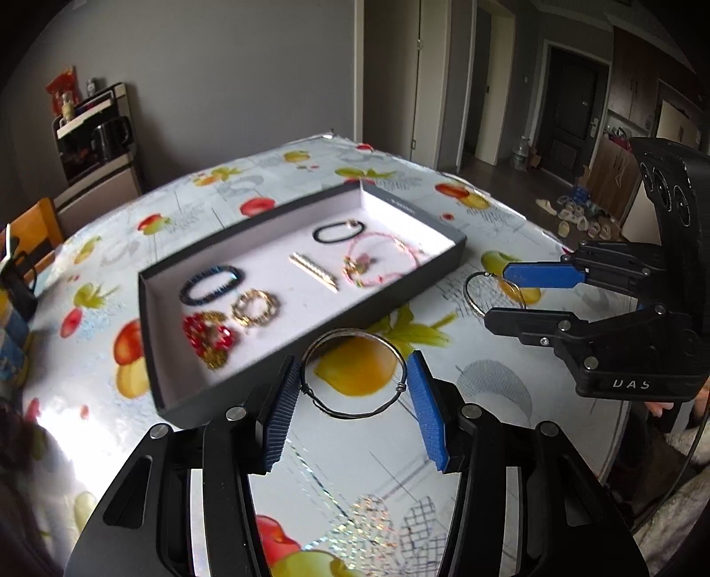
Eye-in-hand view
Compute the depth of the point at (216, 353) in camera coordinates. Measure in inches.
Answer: roughly 7.8 in
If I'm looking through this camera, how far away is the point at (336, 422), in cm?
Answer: roughly 17.1 cm
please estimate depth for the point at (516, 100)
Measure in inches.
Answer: roughly 87.3 in
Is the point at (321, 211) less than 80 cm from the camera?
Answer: yes
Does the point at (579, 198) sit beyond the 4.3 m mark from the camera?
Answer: no
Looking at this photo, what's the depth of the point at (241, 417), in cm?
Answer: roughly 7.3 cm
